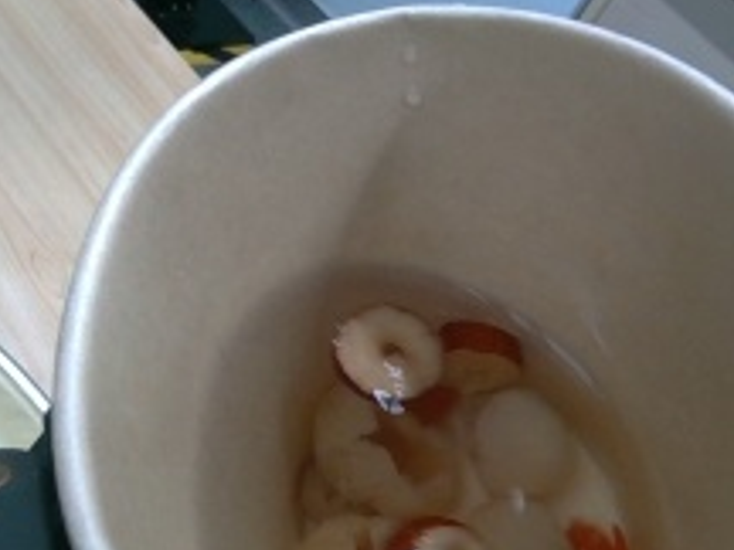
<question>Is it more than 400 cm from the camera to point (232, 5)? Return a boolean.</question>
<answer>False</answer>
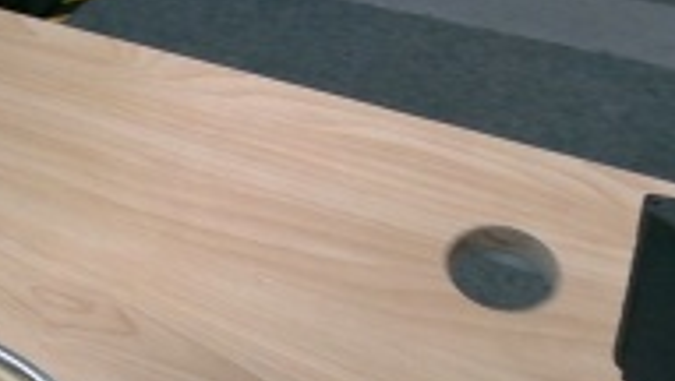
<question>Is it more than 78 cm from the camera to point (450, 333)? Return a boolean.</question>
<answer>False</answer>
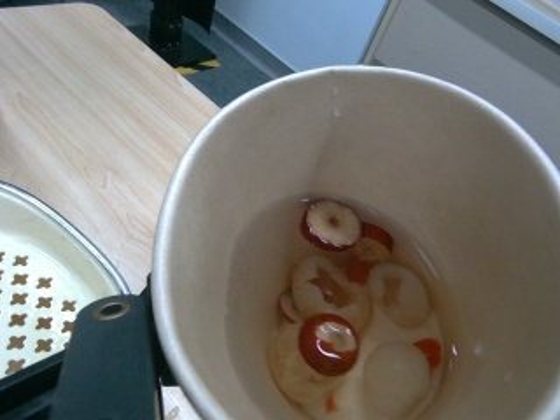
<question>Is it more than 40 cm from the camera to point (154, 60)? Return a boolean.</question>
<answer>True</answer>
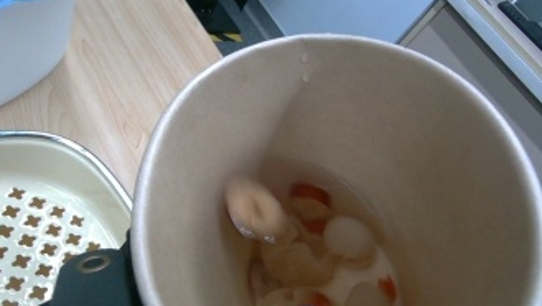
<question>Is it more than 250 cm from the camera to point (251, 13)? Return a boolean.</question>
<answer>False</answer>
